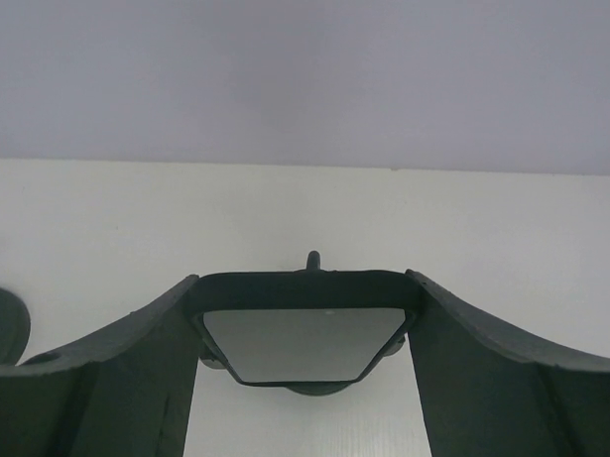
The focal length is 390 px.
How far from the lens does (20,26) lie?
33.4cm

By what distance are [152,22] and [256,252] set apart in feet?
0.80

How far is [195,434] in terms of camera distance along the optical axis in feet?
1.18

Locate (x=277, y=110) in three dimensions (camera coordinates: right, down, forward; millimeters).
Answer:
(-30, -127, 418)

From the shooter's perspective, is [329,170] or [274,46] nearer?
[274,46]

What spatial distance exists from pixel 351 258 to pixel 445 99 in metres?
0.20

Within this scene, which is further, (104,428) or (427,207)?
(427,207)

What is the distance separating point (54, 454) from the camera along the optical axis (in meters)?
0.06

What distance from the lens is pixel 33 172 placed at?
0.48 metres

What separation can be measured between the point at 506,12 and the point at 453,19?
41 mm

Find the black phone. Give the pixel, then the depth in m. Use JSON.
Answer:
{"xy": [304, 334], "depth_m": 0.133}

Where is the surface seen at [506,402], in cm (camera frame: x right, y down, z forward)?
(3.6, 3.1, 6.8)

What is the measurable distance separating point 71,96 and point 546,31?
1.492ft

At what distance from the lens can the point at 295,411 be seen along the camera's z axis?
0.37 m

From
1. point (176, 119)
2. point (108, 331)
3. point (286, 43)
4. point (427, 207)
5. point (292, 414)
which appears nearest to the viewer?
point (108, 331)

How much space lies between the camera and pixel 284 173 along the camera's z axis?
0.49m

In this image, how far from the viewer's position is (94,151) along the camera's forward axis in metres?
0.48

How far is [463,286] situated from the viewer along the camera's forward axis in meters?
0.43
